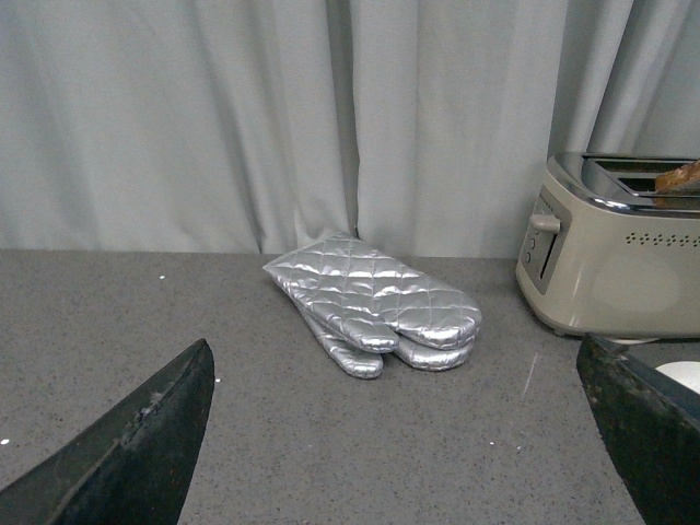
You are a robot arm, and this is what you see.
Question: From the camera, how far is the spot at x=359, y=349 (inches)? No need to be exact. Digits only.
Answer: 19

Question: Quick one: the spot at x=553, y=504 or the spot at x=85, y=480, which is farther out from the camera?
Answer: spot at x=553, y=504

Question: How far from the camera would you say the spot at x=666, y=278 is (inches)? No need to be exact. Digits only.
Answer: 18

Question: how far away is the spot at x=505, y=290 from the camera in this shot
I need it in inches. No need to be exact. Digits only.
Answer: 24

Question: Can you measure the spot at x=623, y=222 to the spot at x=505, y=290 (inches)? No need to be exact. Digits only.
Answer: 8

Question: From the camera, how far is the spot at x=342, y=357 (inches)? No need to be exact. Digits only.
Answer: 19

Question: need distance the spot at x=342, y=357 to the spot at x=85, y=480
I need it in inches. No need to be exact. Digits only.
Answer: 17

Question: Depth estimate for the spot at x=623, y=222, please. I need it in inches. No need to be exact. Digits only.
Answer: 17

